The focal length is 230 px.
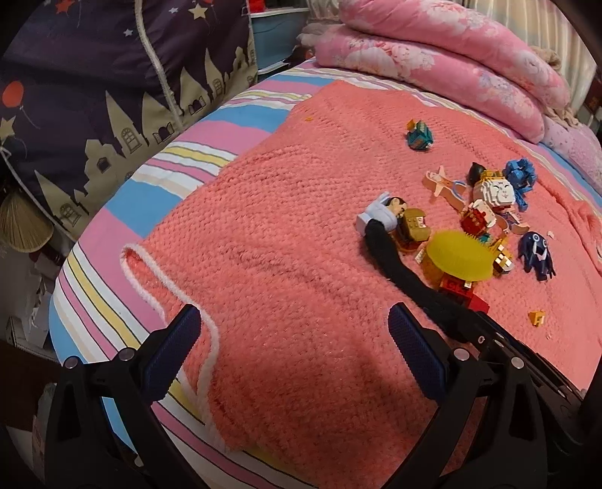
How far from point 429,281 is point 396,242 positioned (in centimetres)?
5.2

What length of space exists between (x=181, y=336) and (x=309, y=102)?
15.57 inches

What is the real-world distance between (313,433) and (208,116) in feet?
1.66

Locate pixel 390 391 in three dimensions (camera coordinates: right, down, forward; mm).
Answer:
(66, 106, 131)

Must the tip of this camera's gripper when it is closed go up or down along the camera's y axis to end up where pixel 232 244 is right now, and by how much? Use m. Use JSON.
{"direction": "up", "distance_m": 0.032}

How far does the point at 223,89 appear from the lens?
34.52 inches

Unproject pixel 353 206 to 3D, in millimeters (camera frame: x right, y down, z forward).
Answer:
(60, -38, 242)

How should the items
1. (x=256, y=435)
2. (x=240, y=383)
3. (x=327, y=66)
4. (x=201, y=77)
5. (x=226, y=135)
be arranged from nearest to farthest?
(x=256, y=435) < (x=240, y=383) < (x=226, y=135) < (x=327, y=66) < (x=201, y=77)

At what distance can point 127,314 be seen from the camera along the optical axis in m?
0.18

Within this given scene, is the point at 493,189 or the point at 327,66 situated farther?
the point at 327,66

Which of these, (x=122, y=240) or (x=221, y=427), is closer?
(x=221, y=427)

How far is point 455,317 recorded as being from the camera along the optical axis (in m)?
0.15

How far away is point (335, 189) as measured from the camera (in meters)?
0.25

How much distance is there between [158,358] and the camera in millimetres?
68

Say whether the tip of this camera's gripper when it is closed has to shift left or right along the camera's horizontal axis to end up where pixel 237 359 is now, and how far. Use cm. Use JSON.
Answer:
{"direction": "left", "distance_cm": 4.5}

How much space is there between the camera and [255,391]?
5.44 inches

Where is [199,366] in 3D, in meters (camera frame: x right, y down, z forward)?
(-0.077, 0.098, 0.153)

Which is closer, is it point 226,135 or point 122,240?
point 122,240

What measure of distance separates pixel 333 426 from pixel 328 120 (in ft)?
1.23

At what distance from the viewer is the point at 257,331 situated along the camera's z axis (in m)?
0.17

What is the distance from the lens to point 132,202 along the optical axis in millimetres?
265

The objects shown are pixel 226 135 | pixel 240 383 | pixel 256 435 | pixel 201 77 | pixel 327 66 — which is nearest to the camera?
pixel 256 435

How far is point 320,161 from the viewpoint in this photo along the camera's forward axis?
0.27 meters

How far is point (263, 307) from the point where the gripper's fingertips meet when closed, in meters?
0.06

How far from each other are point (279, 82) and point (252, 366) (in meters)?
0.57

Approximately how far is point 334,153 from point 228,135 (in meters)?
0.17

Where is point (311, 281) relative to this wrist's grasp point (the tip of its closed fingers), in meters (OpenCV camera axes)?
(0.011, -0.002, 0.060)
